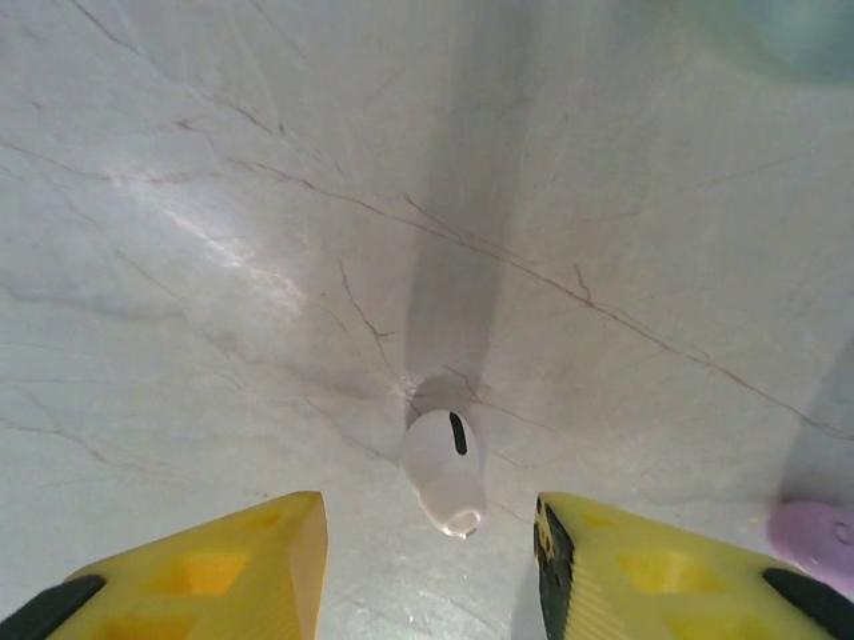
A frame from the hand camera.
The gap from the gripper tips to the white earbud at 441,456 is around 1.2 centimetres.
